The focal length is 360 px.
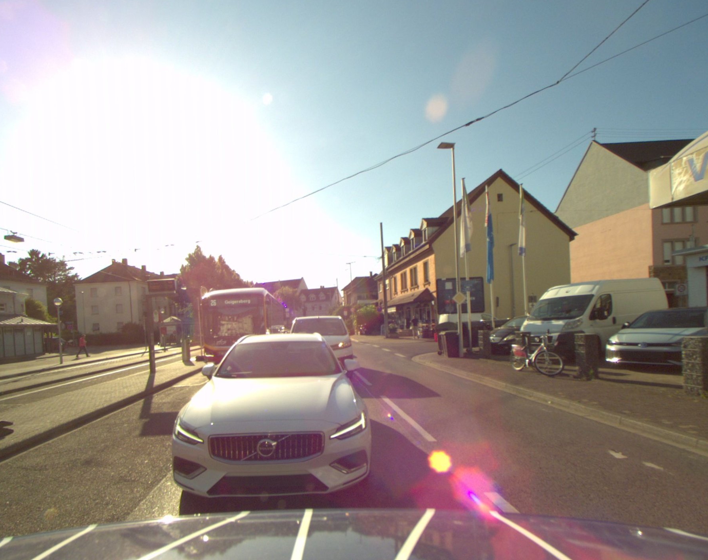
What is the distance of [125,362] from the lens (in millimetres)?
19192

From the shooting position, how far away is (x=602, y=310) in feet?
38.4

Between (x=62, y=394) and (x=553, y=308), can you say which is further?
(x=553, y=308)

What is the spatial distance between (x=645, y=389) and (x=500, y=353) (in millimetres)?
6506

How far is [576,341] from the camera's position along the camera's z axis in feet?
29.4

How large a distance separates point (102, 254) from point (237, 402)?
1536 cm

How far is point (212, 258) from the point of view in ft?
181

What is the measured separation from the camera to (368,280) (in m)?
79.0

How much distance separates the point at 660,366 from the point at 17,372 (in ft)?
80.2

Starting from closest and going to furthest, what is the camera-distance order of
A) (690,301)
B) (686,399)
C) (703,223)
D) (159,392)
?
(686,399), (159,392), (690,301), (703,223)

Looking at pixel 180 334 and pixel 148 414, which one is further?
pixel 180 334

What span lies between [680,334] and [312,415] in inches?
395

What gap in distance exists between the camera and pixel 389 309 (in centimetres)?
3941

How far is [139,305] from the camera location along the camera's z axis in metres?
54.9

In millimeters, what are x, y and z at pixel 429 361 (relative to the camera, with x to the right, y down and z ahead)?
(2986, 3419, 15125)

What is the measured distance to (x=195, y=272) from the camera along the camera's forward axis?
52.8 metres

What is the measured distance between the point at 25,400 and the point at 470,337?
1583cm

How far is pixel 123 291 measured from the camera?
179ft

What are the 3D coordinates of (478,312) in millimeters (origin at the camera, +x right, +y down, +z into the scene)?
(9627, 2797, 30304)

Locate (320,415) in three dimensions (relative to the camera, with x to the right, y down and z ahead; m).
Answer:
(-0.32, 1.21, 3.09)

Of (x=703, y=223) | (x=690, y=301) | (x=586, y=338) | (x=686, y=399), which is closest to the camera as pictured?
(x=686, y=399)

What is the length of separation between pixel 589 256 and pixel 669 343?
114 ft

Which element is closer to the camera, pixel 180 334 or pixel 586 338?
pixel 586 338
